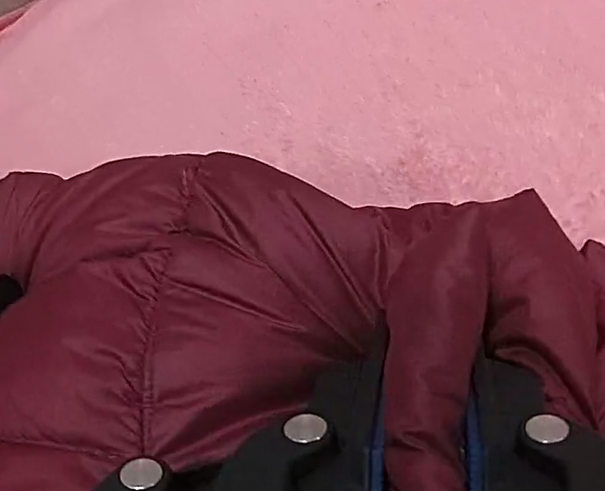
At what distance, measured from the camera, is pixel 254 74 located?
0.878 feet

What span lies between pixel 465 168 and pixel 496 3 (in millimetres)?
103

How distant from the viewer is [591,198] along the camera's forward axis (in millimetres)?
151

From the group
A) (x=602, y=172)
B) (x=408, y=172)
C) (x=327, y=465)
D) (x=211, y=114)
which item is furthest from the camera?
(x=211, y=114)

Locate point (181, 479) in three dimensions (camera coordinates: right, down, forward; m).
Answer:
(-0.020, 0.036, 0.078)

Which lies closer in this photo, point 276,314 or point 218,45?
point 276,314

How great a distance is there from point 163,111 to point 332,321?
21.2 centimetres

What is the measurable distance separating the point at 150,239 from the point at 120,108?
0.715ft

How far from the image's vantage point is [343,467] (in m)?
0.075

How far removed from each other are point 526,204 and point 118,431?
0.097 meters

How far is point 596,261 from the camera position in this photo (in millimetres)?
106

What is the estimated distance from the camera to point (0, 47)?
49.9 centimetres

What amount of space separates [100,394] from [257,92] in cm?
18.8

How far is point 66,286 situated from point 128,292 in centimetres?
2.0

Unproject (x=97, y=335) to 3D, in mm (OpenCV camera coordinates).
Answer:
(-44, 20, 109)

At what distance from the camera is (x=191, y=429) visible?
0.324 ft

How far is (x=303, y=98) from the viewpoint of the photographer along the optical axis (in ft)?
0.788

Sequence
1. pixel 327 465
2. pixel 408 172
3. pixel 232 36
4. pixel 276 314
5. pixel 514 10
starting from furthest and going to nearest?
pixel 232 36
pixel 514 10
pixel 408 172
pixel 276 314
pixel 327 465

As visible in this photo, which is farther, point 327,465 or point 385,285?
point 385,285

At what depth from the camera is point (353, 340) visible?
115 millimetres

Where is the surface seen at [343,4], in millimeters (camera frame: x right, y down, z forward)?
(18, -128, 269)

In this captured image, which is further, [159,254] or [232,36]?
[232,36]

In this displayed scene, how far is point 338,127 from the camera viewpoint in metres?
0.219
